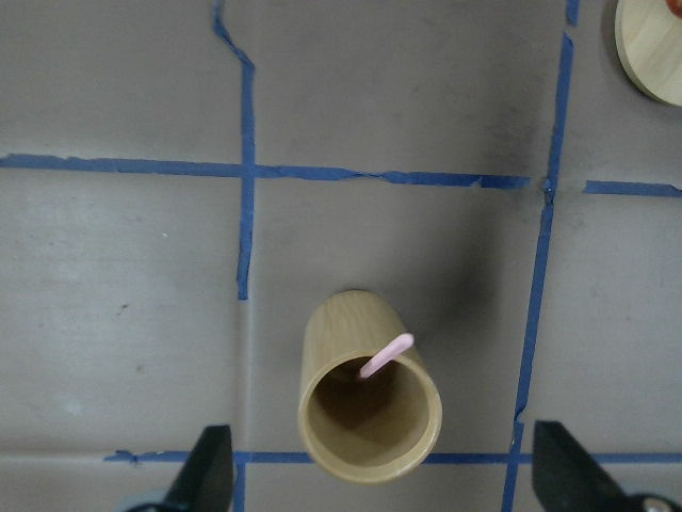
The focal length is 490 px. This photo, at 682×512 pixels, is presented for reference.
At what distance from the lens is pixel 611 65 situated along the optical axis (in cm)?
37.5

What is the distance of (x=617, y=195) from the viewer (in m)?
0.395

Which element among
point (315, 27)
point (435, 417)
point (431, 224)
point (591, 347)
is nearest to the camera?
point (435, 417)

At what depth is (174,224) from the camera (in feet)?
1.239

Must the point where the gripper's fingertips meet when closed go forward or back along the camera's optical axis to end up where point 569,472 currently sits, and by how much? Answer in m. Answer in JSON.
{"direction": "back", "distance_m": 0.037}

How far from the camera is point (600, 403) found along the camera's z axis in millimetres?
430

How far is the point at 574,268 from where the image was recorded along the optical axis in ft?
1.327

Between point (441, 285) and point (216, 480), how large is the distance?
296 mm

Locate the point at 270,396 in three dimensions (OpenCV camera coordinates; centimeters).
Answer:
(-6.4, 11.9, 41.0)

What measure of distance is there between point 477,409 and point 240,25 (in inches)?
14.16

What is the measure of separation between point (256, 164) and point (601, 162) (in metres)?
0.270

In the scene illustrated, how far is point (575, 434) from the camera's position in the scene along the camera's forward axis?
17.11 inches

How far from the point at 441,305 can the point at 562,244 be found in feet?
0.358

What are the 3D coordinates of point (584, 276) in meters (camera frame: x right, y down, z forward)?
(0.196, 0.020, 0.406)

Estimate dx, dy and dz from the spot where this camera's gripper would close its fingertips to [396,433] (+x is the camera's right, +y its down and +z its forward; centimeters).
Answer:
(2.1, 5.7, 15.8)

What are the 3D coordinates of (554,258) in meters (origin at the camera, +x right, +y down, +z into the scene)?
(0.169, 0.005, 0.402)

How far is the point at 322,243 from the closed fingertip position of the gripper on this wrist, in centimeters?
23.9

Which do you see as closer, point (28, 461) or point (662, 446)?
point (28, 461)

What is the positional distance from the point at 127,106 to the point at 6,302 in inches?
7.11

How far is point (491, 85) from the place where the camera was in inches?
14.66

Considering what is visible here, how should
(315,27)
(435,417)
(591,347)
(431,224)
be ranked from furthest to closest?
(591,347) > (431,224) > (315,27) > (435,417)

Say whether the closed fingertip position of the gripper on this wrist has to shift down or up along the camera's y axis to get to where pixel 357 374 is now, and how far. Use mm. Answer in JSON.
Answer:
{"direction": "down", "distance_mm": 39}

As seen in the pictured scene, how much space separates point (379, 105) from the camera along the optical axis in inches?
14.56

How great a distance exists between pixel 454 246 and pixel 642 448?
0.260 metres

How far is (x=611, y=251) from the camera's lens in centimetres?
40.3

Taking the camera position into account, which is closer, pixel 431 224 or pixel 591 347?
pixel 431 224
